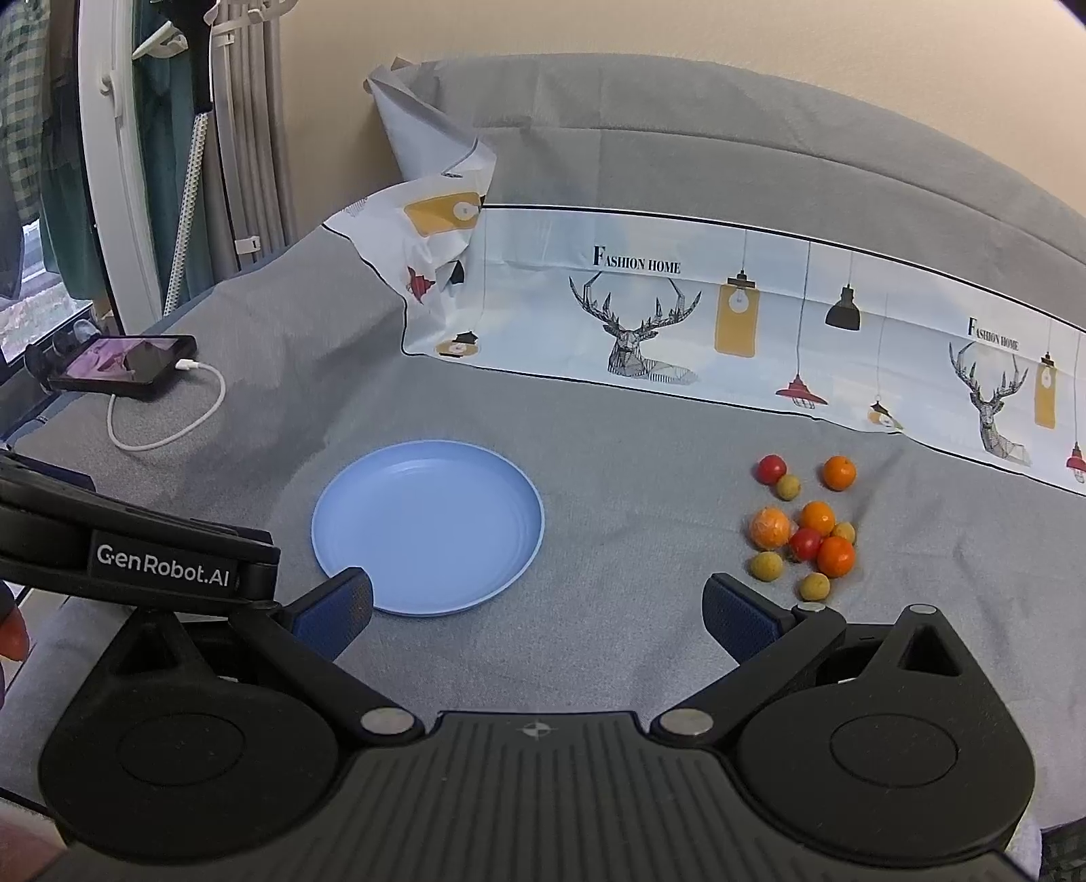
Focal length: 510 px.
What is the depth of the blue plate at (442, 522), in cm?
42.9
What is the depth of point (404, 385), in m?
0.608
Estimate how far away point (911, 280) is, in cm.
57.0
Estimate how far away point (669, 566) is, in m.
0.415
